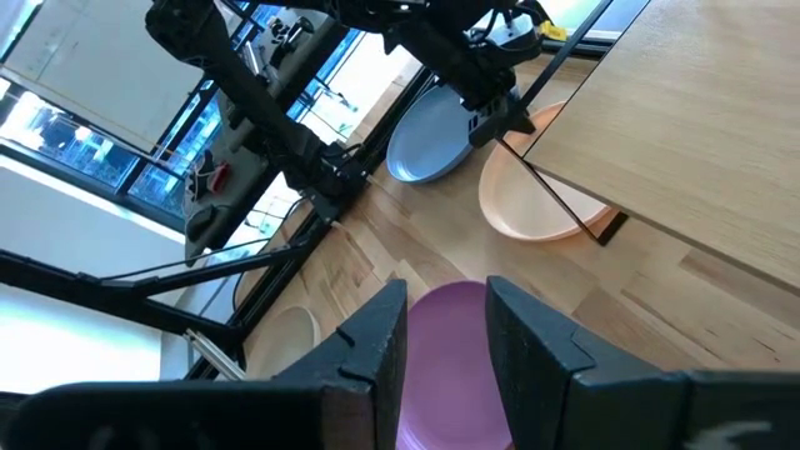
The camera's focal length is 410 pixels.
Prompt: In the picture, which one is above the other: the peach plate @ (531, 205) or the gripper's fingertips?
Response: the peach plate @ (531, 205)

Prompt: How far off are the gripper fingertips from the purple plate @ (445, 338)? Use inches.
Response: ~15.0 in

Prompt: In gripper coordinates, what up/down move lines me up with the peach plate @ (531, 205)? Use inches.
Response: 3.6 in down

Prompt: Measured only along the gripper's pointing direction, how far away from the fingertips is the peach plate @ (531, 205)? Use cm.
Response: ~36.2 cm

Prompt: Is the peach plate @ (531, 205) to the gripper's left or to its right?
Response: right

